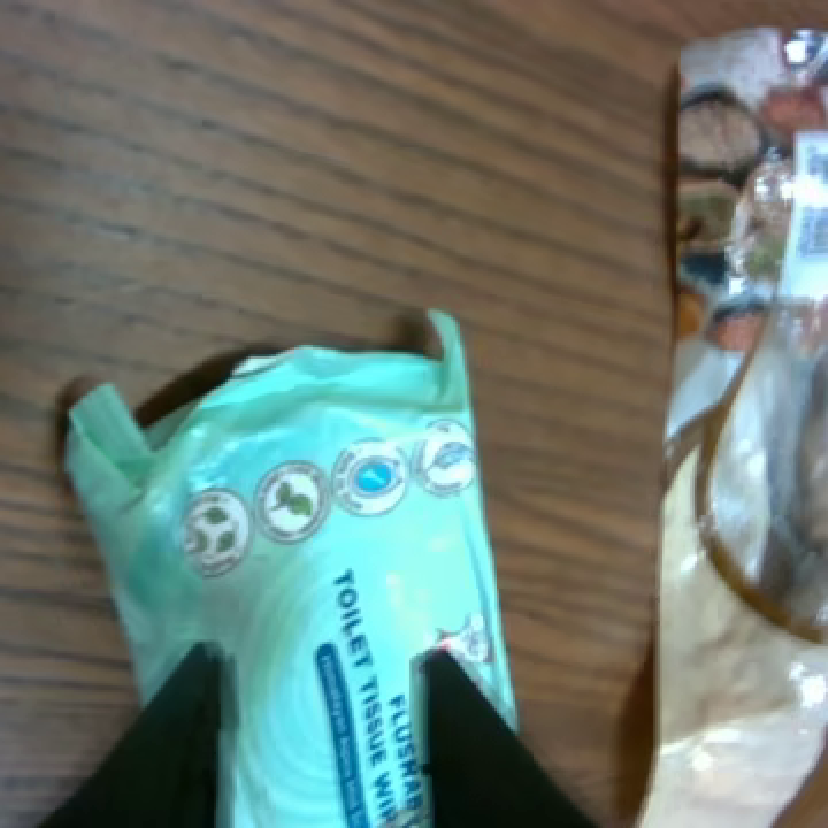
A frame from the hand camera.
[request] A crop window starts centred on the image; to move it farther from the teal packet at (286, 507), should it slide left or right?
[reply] right
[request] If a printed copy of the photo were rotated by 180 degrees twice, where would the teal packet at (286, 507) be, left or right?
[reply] left
